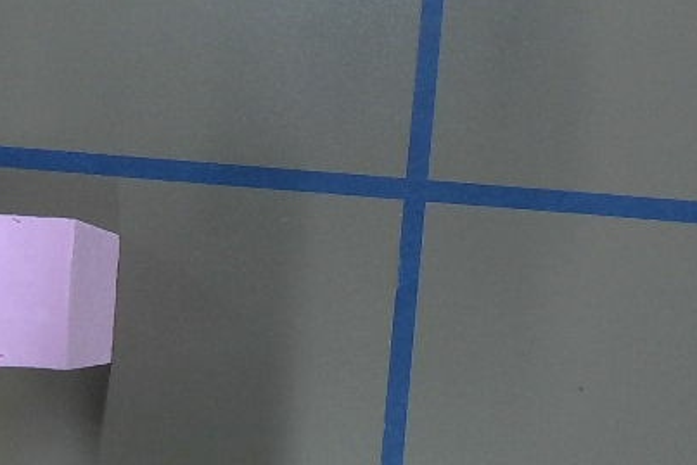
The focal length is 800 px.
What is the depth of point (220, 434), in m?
0.370
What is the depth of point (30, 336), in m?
0.315
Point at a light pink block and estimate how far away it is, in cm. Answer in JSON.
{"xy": [18, 289], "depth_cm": 31.6}
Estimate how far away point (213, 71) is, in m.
0.378
